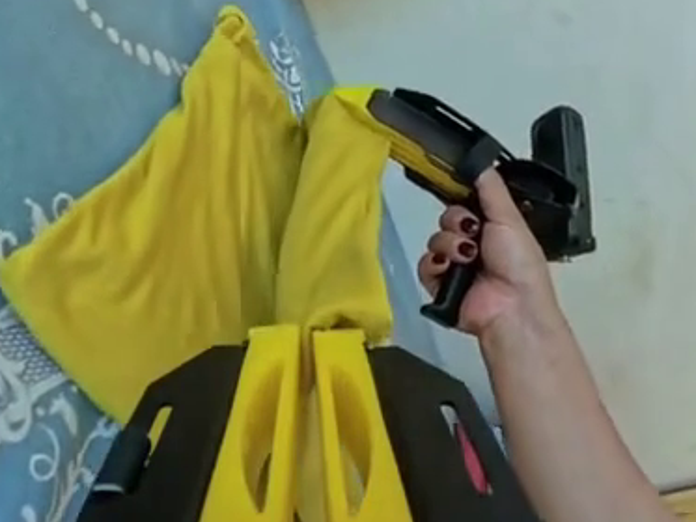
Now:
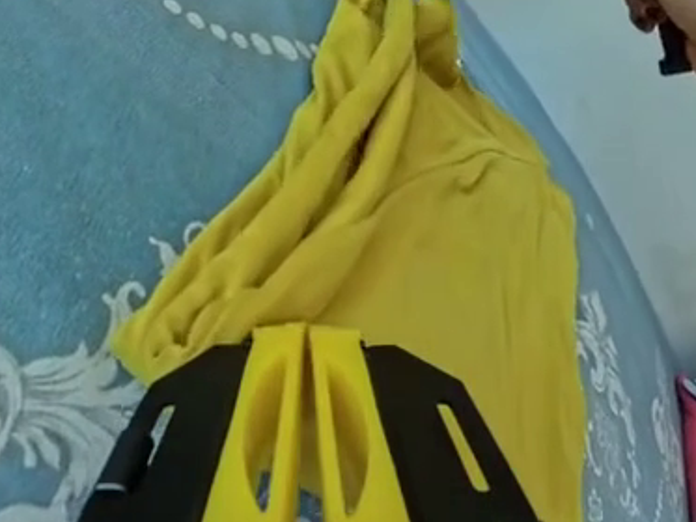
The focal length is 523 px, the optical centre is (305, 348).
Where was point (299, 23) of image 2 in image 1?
[177, 43]
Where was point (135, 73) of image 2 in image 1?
[39, 54]
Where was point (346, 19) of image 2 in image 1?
[218, 49]
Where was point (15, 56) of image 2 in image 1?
out of view
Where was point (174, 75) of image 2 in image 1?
[69, 64]
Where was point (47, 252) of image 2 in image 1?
out of view
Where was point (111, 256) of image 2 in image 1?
out of view
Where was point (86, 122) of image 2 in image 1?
out of view
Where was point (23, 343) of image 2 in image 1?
out of view
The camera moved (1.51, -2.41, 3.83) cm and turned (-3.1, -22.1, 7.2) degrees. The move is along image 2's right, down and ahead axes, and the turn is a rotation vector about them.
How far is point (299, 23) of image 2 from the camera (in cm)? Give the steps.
Match in image 1: (177, 43)
Lens distortion: too large to triangulate
Depth by eye ~ 30.2 cm
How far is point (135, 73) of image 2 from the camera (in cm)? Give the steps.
Match in image 1: (39, 54)
Lens distortion: too large to triangulate
Depth by eye ~ 20.2 cm
